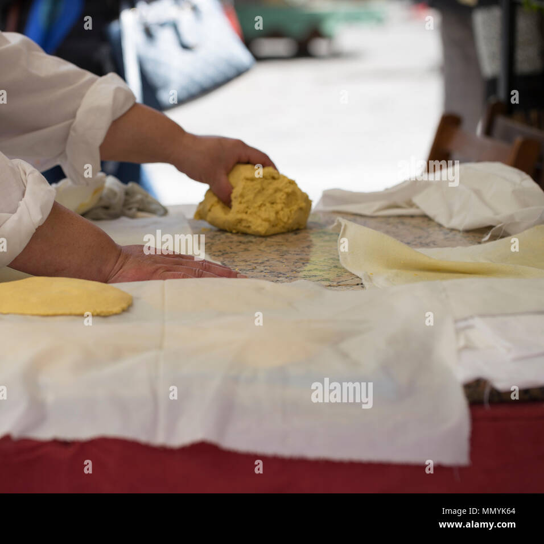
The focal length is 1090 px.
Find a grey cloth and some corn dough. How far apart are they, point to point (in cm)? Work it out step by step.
Grey cloth: at (124, 201), depth ≈ 186.5 cm
Corn dough: at (49, 297), depth ≈ 121.3 cm
Gap in the image plane ≈ 15.7 cm
Depth gap = 186.5 − 121.3 = 65.2 cm
Distance = √(gap in the image plane² + depth gap²) = √(15.7² + 65.2²) = 67.1 cm
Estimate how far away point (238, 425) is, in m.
1.082
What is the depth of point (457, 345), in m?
1.131
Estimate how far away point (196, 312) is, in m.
1.218
